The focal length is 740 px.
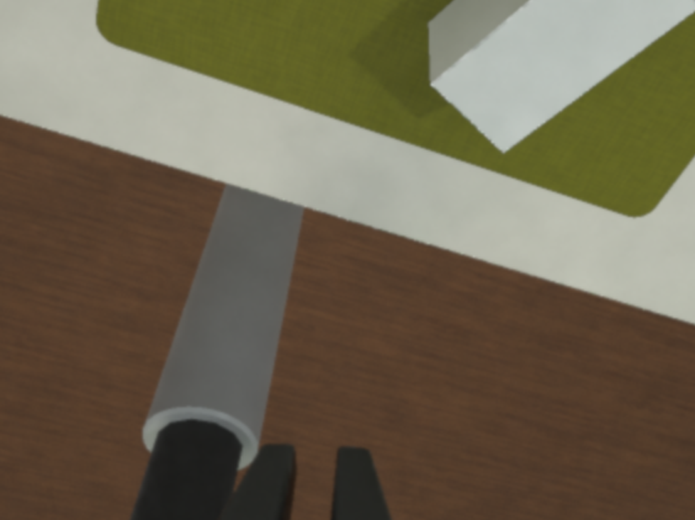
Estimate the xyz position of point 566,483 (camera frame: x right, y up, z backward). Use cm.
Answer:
(56.9, -58.0, -193.2)

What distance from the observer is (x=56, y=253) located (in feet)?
4.95

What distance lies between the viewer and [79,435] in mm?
1919

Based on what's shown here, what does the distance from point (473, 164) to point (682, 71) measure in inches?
4.80

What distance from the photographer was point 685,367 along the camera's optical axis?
160.8cm

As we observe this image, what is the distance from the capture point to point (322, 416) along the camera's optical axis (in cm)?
180.7

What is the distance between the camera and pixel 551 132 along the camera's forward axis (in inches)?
16.12

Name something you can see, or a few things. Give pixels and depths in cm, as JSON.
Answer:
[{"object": "block", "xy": [554, 15], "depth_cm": 29.7}]

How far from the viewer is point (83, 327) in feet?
5.41

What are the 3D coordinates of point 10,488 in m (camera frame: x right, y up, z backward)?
(-0.909, -0.617, -2.107)

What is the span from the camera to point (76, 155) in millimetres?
1346

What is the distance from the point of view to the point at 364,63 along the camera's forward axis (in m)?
0.39
